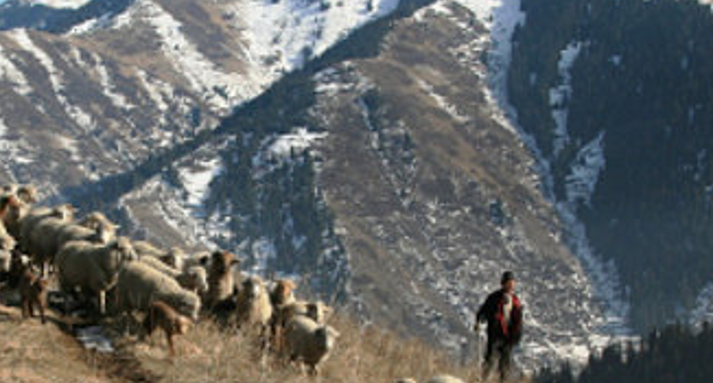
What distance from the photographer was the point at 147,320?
14.2 metres

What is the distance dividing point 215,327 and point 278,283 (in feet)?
10.3

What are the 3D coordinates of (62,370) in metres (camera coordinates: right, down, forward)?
(-4.02, 2.44, 12.01)

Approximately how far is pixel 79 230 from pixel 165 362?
4520 mm

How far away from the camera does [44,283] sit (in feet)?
49.1

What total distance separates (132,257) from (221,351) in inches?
103

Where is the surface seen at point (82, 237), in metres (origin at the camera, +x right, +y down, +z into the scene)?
(-5.20, 0.86, 16.85)

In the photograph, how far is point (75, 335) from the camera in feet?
46.3

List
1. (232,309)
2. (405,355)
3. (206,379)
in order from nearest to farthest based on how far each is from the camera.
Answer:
(206,379) < (232,309) < (405,355)

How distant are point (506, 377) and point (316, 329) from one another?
702cm

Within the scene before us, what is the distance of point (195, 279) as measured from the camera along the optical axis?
17003mm

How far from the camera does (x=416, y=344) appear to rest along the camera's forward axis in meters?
23.2

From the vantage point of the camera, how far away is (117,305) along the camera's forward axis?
15116 mm

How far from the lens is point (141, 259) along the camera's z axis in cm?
1652

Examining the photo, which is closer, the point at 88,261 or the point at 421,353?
the point at 88,261

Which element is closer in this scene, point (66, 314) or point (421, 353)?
point (66, 314)

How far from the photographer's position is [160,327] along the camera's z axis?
14.2 meters

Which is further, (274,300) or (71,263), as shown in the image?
(274,300)

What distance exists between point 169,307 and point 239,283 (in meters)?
4.77

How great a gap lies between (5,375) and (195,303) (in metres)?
4.01

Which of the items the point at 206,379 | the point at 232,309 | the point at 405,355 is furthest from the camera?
the point at 405,355

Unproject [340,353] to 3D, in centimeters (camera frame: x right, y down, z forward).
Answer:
(-35, 341, 1901)

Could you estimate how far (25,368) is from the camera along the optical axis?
37.9 ft
